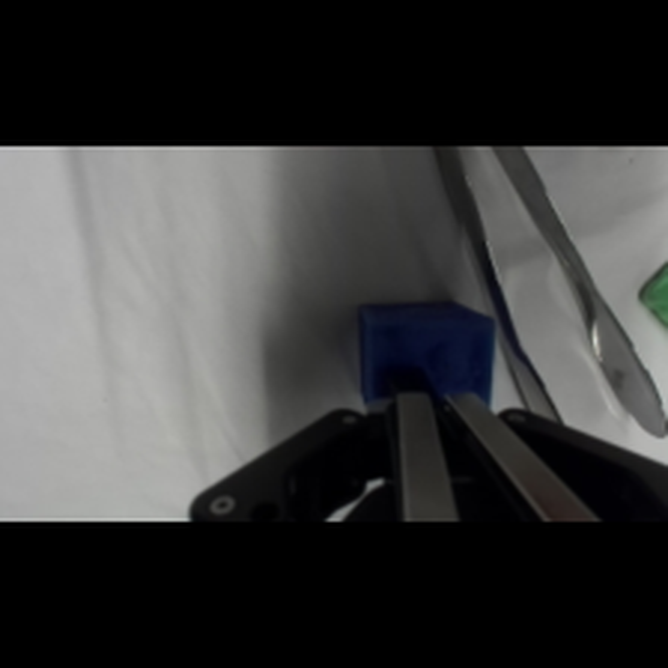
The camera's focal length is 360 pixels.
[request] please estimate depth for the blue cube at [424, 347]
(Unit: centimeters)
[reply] 16.4
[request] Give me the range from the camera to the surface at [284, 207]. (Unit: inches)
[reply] 7.6
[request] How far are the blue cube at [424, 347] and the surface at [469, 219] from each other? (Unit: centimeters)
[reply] 8.4
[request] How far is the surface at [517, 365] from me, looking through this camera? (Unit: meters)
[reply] 0.217
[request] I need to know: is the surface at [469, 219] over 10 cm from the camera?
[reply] Yes
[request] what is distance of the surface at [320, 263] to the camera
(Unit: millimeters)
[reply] 200
